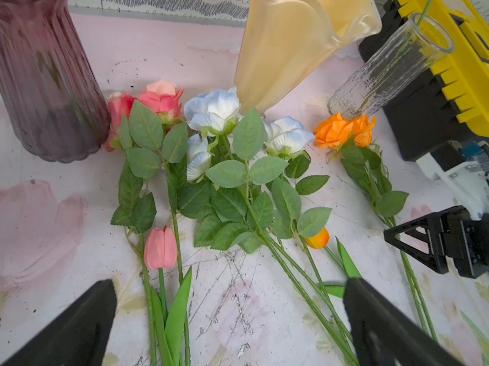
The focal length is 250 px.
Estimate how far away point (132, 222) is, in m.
0.25
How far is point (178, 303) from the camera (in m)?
0.26
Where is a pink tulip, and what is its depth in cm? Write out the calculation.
Pixel: (160, 247)
Edges: (144, 249), (177, 246)
Size in pixels = √((177 - 144)² + (249 - 246)²) = 33 px
Physical size ≈ 3.5 cm
Distance = focal length · physical size / size in pixels = 250 · 3.5 / 33 = 26.5 cm
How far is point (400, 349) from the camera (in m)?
0.07
